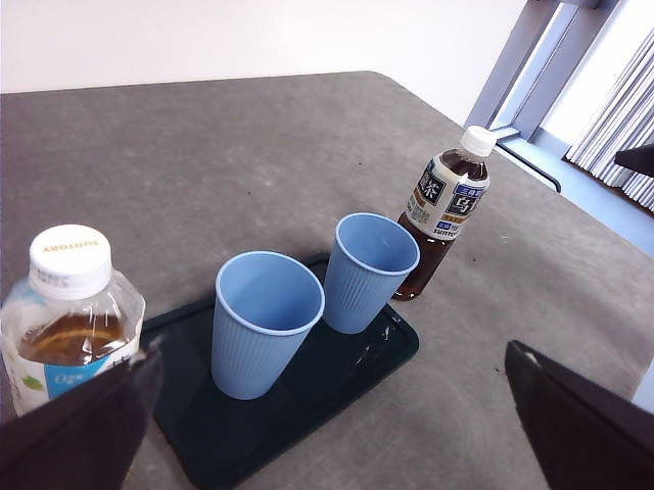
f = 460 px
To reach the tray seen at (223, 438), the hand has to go left.
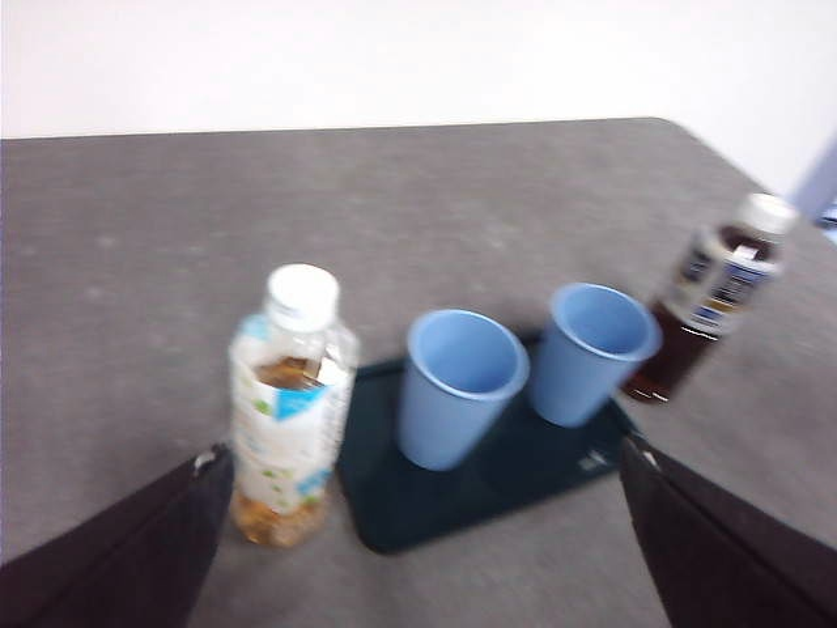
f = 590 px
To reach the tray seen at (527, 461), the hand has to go right.
